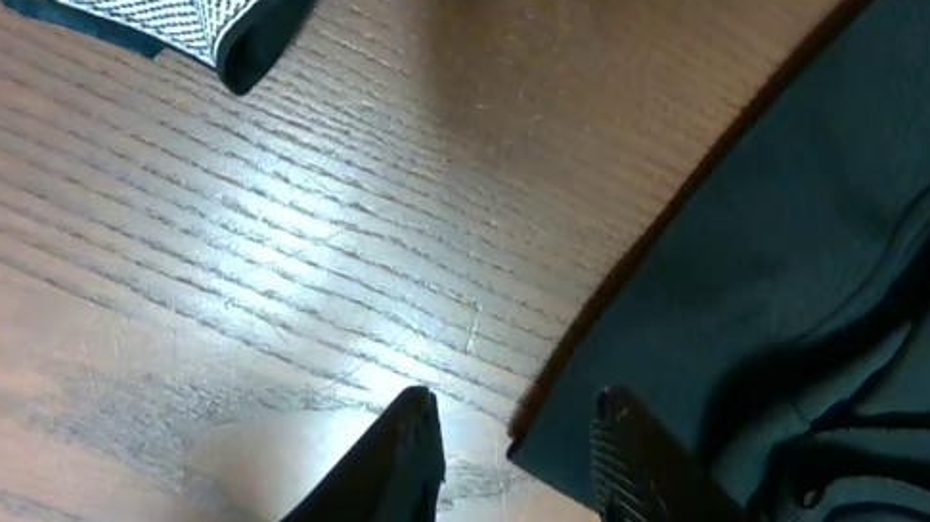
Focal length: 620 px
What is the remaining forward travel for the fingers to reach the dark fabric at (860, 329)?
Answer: 3.3 in
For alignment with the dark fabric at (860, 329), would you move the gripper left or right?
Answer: right
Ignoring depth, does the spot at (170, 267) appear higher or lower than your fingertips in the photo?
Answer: higher
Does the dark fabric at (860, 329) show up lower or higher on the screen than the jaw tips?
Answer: higher
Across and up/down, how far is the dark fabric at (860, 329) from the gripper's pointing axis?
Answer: 4.2 in to the right; 1.9 in down
